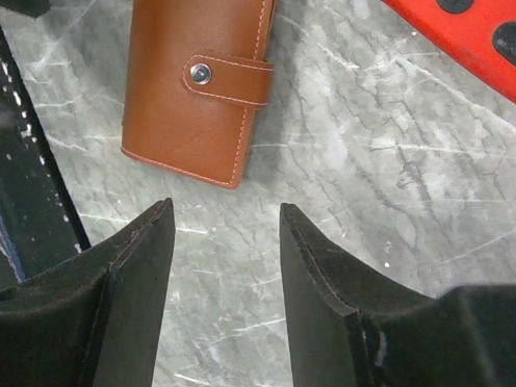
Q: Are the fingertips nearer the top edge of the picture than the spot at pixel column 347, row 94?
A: No.
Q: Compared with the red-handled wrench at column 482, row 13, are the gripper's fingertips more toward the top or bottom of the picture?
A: The gripper's fingertips are closer to the bottom edge than the red-handled wrench at column 482, row 13.
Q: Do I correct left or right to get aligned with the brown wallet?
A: The brown wallet? left.
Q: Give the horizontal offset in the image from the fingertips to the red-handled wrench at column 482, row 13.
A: Around 3.8 in to the right.
